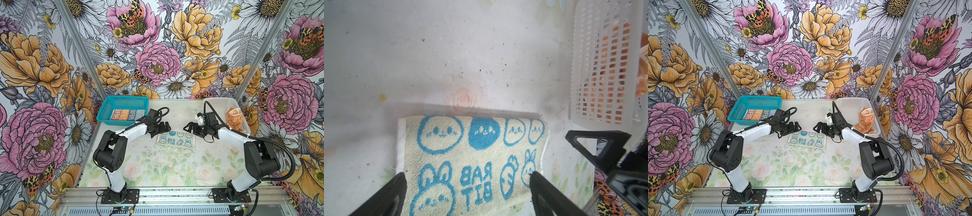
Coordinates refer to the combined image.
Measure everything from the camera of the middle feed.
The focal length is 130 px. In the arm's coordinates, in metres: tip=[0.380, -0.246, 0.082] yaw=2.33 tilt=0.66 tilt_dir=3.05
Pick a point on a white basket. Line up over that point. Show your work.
White basket: at (597, 68)
Going straight down, the gripper lands at: (441, 153)
Offset right in the picture ≈ 0.322 m
Offset up in the picture ≈ 0.121 m
Picture right, in the arm's axes = (cos(yaw), sin(yaw)) = (cos(2.33), sin(2.33)) = (-0.688, 0.725)
Picture up, in the arm's axes = (-sin(yaw), cos(yaw)) = (-0.725, -0.688)
Move = offset right × picture right + offset up × picture up = 0.322 × (-0.688, 0.725) + 0.121 × (-0.725, -0.688) = (-0.309, 0.150) m
New position = tip + move = (0.380, -0.246) + (-0.309, 0.150) = (0.071, -0.096) m
Distance to move = √((-0.309)² + 0.150²) = 0.343 m
Lined up to begin with (within 0.02 m)? 0.343 ≥ 0.02, so no
